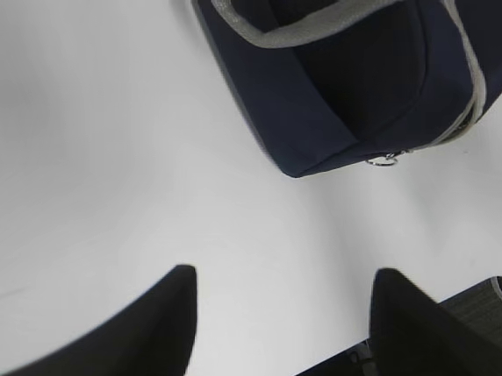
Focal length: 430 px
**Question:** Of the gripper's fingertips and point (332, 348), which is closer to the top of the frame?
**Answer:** the gripper's fingertips

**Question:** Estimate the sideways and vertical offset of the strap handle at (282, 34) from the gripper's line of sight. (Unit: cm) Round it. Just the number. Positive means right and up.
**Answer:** (0, 7)

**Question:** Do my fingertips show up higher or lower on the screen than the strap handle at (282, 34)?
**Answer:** lower

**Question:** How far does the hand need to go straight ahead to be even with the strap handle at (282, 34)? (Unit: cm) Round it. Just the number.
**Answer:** 17

